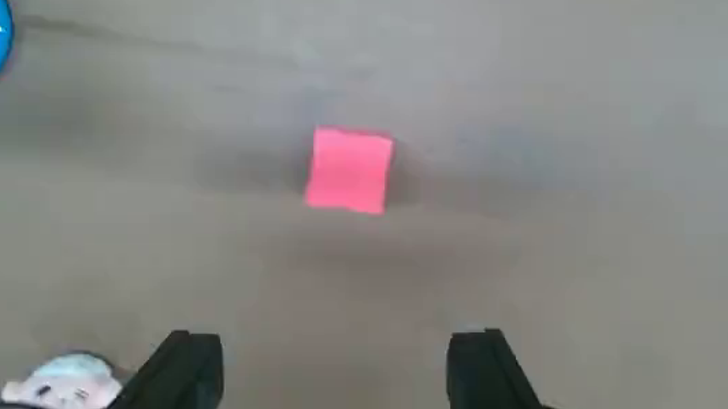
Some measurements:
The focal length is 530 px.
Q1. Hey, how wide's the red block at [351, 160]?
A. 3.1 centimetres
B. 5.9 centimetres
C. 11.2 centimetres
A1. B

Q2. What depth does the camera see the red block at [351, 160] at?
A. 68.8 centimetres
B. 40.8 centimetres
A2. B

